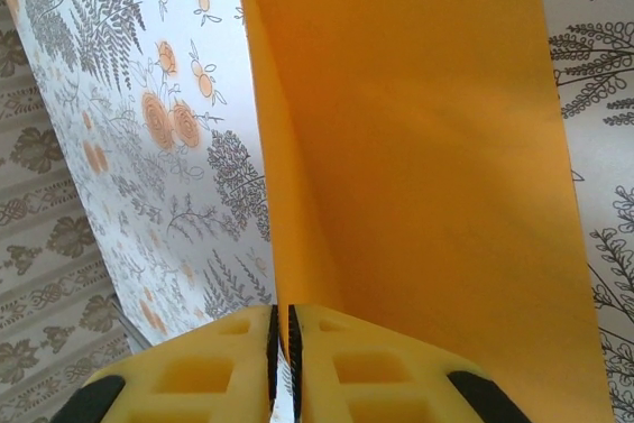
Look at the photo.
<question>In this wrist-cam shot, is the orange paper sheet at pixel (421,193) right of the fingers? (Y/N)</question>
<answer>Y</answer>
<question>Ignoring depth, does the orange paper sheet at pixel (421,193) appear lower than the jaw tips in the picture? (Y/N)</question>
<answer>N</answer>
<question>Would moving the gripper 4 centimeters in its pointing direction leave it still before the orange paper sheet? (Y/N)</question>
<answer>Y</answer>
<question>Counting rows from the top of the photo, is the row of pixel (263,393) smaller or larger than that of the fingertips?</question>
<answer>larger</answer>
